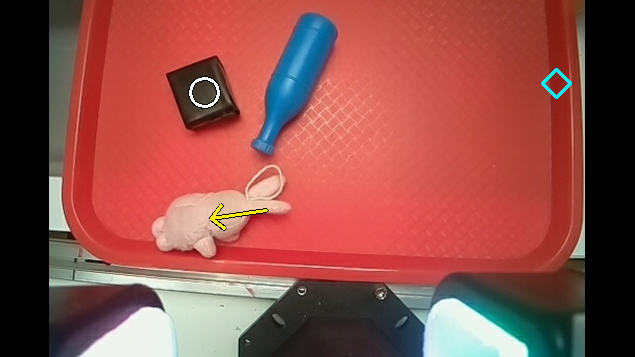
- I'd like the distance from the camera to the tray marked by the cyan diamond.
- I'd say 28.5 cm.
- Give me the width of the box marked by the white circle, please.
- The box marked by the white circle: about 4.4 cm.
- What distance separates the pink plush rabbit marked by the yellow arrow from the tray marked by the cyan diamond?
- Just about 31.5 cm.
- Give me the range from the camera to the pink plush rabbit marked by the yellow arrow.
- The camera is 25.9 cm from the pink plush rabbit marked by the yellow arrow.
